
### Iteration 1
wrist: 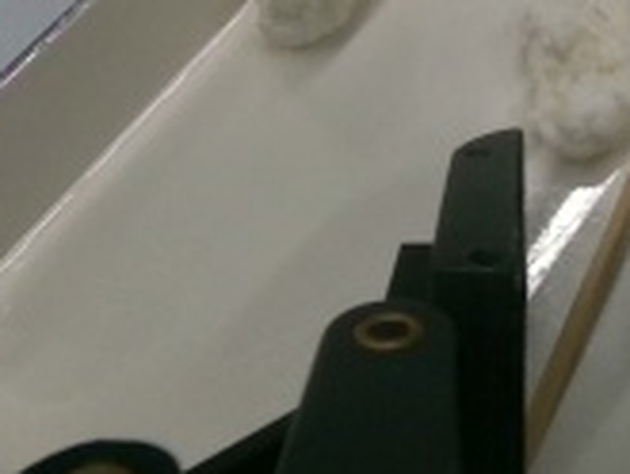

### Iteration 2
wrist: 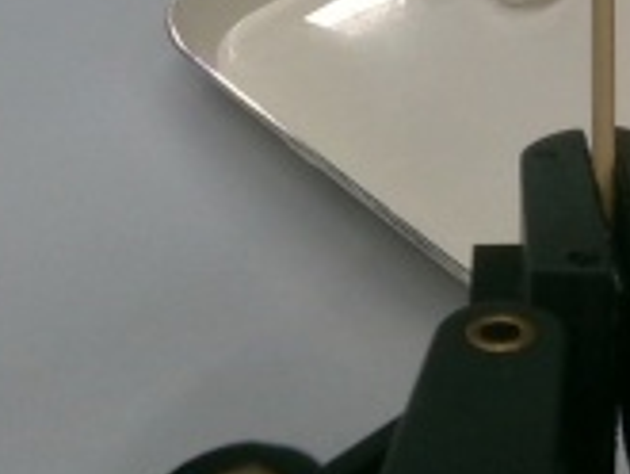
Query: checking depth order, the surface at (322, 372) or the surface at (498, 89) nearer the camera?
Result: the surface at (322, 372)
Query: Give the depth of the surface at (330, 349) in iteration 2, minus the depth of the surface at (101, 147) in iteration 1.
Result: 3.9 cm
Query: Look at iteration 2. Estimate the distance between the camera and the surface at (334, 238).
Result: roughly 19.2 cm
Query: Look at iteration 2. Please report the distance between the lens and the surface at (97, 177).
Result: roughly 21.5 cm
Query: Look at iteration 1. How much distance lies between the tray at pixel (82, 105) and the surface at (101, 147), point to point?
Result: roughly 0.7 cm
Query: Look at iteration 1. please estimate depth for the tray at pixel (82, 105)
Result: roughly 13.2 cm
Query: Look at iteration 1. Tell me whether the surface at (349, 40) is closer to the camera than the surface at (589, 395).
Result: no
